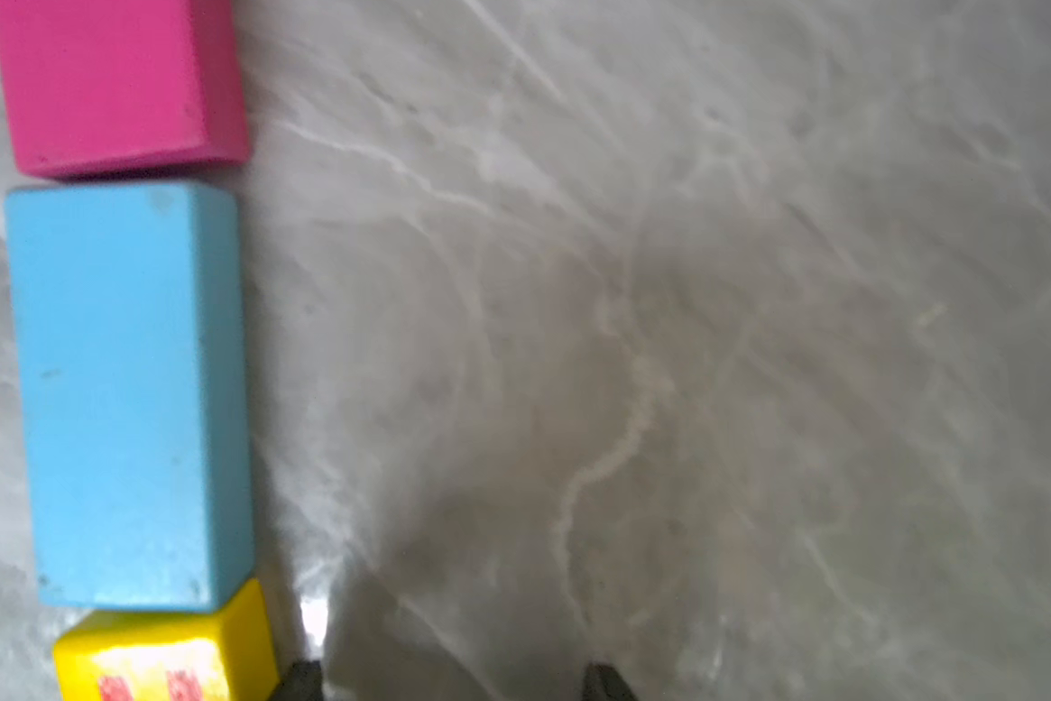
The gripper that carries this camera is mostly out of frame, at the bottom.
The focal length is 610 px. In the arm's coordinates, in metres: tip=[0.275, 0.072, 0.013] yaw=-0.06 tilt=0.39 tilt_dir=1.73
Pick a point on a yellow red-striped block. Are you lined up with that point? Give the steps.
Yellow red-striped block: pixel (166, 679)
Spot straight below the gripper: (459, 671)
Error right in the image: about -0.043 m
Error up in the image: about 0.004 m
Image right, in the arm's axes = (cos(yaw), sin(yaw)) = (cos(-0.06), sin(-0.06)) = (0.998, -0.060)
Image up, in the arm's axes = (-sin(yaw), cos(yaw)) = (0.060, 0.998)
Move = error right * image right + error up * image up = -0.043 * (0.998, -0.060) + 0.004 * (0.060, 0.998) = (-0.043, 0.007) m
New position = tip + move = (0.275, 0.072) + (-0.043, 0.007) = (0.232, 0.079) m
Distance to move = sqrt((-0.043)^2 + 0.007^2) = 0.044 m
Lined up (within 0.02 m)? 0.044 >= 0.02, so no
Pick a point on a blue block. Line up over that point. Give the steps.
Blue block: pixel (124, 258)
Spot straight below the gripper: (459, 671)
Error right in the image: about -0.047 m
Error up in the image: about 0.063 m
Image right, in the arm's axes = (cos(yaw), sin(yaw)) = (cos(-0.06), sin(-0.06)) = (0.998, -0.060)
Image up, in the arm's axes = (-sin(yaw), cos(yaw)) = (0.060, 0.998)
Move = error right * image right + error up * image up = -0.047 * (0.998, -0.060) + 0.063 * (0.060, 0.998) = (-0.043, 0.066) m
New position = tip + move = (0.275, 0.072) + (-0.043, 0.066) = (0.232, 0.138) m
Distance to move = sqrt((-0.043)^2 + 0.066^2) = 0.079 m
Lined up to begin with (within 0.02 m)? 0.079 >= 0.02, so no
